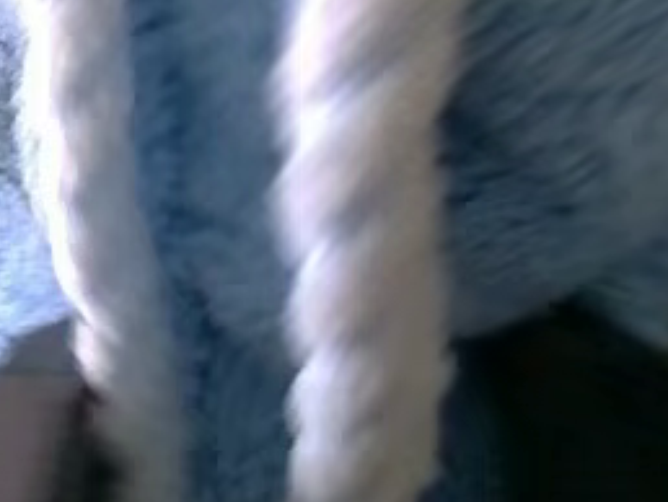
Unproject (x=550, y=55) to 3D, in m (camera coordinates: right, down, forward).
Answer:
(0.014, -0.012, 0.067)

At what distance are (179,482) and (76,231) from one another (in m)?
0.020

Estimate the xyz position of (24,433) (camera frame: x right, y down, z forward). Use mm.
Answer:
(-21, 12, 67)

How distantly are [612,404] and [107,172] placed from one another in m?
0.038

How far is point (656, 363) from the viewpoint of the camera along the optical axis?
7.7 centimetres

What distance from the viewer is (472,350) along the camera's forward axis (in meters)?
0.078

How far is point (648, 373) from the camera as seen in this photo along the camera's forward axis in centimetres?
7.6

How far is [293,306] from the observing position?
2.65 inches

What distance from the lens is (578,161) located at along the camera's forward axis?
7.1cm

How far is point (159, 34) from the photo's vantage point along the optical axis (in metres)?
0.068

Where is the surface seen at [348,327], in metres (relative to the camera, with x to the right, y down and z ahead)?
(0.001, 0.005, 0.063)

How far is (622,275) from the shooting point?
3.12 inches

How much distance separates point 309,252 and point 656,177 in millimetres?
26

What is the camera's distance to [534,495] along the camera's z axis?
0.071m

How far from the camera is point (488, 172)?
0.070 m
